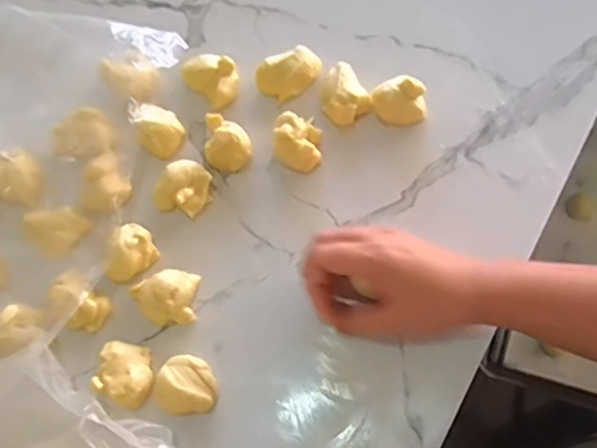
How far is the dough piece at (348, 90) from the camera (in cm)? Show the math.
Opposite edges: (327, 70), (359, 119)
Real size ≈ 4.7 cm
Apparent size = √((359 − 327)² + (119 − 70)²) = 59 px
Focal length ≈ 600 px
Distance from the camera = focal length × real size / apparent size = 600 × 4.7 / 59 = 47.8 cm
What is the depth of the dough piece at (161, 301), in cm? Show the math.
Opposite edges: (129, 291), (198, 291)
Real size ≈ 5.1 cm
Apparent size = 198 − 129 = 69 px
Distance from the camera = focal length × real size / apparent size = 600 × 5.1 / 69 = 44.3 cm
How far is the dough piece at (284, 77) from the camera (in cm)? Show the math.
Opposite edges: (257, 87), (321, 62)
Real size ≈ 5.7 cm
Apparent size = √((321 − 257)² + (87 − 62)²) = 69 px
Distance from the camera = focal length × real size / apparent size = 600 × 5.7 / 69 = 49.6 cm
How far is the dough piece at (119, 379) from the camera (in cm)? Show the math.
Opposite edges: (139, 345), (120, 407)
Real size ≈ 4.6 cm
Apparent size = √((139 − 120)² + (407 − 345)²) = 65 px
Distance from the camera = focal length × real size / apparent size = 600 × 4.6 / 65 = 42.5 cm
